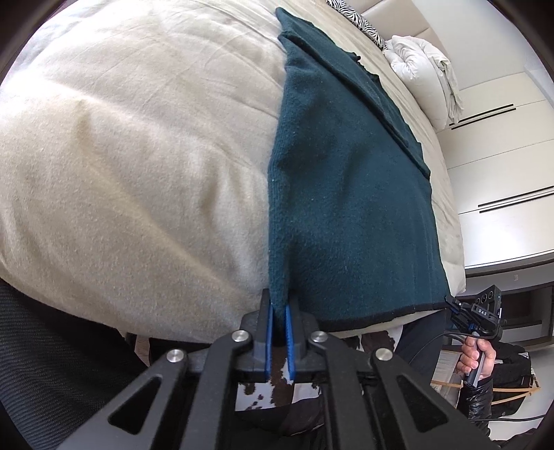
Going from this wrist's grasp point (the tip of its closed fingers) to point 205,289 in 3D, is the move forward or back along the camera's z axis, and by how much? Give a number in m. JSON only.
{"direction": "back", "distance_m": 0.033}

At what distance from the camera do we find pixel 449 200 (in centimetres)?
69.2

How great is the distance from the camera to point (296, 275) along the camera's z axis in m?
0.127

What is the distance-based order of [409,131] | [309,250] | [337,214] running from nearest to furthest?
[309,250], [337,214], [409,131]

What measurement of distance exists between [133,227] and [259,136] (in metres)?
0.101

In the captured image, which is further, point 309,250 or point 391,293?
point 391,293

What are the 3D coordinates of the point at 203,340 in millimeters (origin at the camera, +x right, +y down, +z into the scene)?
(-38, 52, 96)

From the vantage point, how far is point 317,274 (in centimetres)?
13.8

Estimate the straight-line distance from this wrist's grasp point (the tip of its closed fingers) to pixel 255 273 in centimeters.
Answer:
2.5

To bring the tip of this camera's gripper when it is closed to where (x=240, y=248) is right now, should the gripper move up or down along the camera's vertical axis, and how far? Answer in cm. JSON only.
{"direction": "up", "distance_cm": 3.0}

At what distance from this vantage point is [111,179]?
0.238 feet

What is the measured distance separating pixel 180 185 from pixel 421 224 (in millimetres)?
357

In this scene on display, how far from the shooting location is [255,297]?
114 millimetres

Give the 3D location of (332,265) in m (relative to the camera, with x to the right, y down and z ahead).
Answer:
(0.040, 0.019, 0.148)

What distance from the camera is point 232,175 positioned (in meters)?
0.116

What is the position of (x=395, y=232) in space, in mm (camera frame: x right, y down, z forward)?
(145, -9, 231)

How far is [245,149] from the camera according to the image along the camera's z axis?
12.5 cm

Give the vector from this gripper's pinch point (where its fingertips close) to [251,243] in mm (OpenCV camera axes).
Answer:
(-14, -33, -14)

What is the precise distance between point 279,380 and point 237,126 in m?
0.222

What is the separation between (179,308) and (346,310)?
0.119 meters

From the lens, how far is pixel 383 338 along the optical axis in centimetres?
28.6

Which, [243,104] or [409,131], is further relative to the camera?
[409,131]

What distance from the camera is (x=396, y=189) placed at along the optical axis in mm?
265

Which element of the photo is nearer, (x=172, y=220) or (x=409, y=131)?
(x=172, y=220)

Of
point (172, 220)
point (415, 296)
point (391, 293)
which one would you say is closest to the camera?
point (172, 220)

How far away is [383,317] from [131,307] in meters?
0.208

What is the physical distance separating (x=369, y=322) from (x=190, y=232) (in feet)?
0.539
